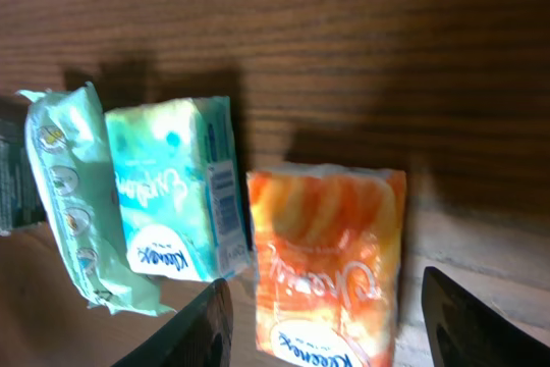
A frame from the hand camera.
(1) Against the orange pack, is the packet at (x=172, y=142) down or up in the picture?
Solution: Up
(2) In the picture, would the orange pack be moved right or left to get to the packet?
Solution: Left
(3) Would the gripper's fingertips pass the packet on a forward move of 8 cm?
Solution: Yes
